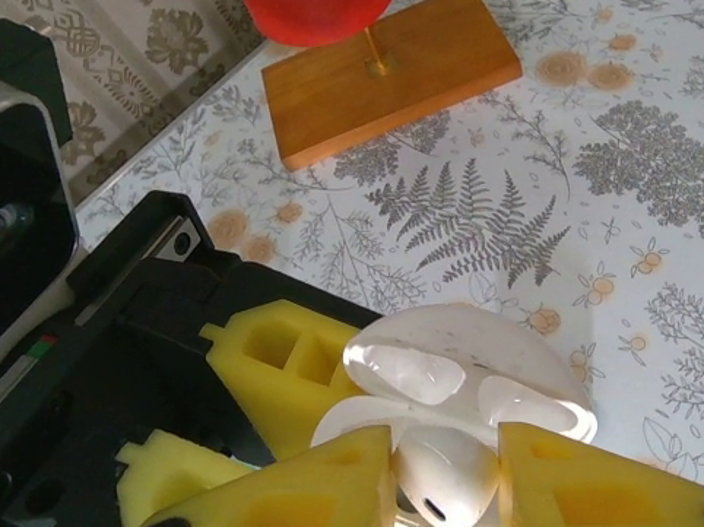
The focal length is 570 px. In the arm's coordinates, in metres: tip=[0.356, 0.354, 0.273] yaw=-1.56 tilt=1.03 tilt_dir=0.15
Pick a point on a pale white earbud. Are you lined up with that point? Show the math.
Pale white earbud: at (449, 476)
Going straight down, the gripper lands at: (445, 453)
Offset right in the image ≈ 0.003 m
Offset up in the image ≈ -0.005 m
Image right, in the arm's axes = (cos(yaw), sin(yaw)) = (cos(-1.56), sin(-1.56)) = (0.011, -1.000)
Image up, in the arm's axes = (-sin(yaw), cos(yaw)) = (1.000, 0.011)
Move = offset right × image right + offset up × image up = 0.003 × (0.011, -1.000) + (-0.005) × (1.000, 0.011) = (-0.005, -0.003) m
New position = tip + move = (0.356, 0.354) + (-0.005, -0.003) = (0.351, 0.351) m
Distance to move = √((-0.005)² + (-0.003)²) = 0.006 m
Lined up (within 0.02 m)? 0.006 < 0.02, so yes
